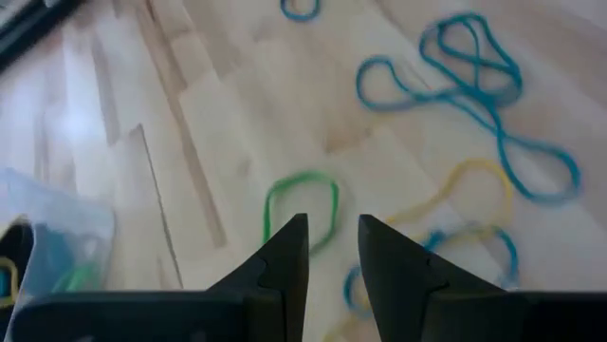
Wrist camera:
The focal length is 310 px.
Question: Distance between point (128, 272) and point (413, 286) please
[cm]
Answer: 23.8

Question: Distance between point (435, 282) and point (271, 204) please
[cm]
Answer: 15.4

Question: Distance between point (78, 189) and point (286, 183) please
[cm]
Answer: 22.1

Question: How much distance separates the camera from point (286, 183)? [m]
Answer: 0.208

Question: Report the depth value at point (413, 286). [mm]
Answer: 64

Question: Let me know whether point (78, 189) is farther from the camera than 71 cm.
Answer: nope

